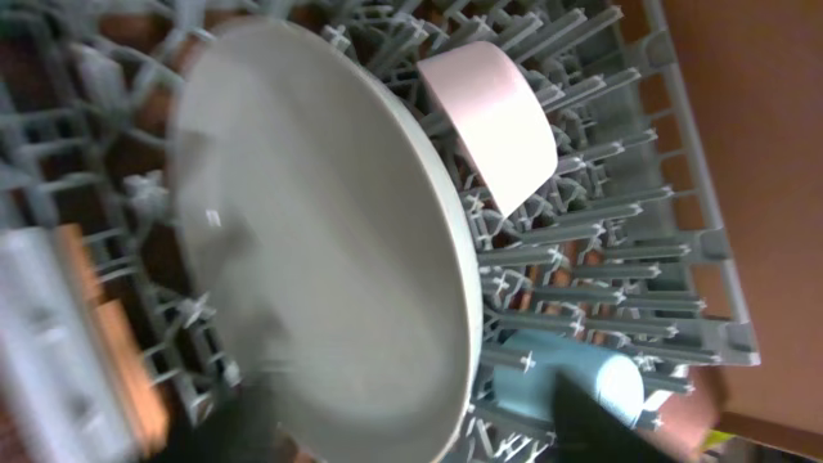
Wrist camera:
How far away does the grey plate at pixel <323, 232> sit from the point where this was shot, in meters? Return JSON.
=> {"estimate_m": 0.183}
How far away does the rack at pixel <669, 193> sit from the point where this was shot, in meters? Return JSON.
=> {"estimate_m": 0.361}
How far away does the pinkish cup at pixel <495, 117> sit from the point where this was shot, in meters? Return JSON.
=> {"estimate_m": 0.232}
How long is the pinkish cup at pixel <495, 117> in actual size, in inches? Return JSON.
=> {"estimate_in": 3.9}
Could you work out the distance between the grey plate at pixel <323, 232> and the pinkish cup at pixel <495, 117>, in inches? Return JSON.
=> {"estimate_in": 4.6}
